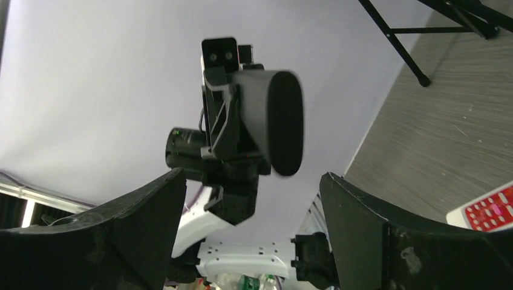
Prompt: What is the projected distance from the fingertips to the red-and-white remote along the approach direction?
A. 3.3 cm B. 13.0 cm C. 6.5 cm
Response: C.

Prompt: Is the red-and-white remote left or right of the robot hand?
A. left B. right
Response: B.

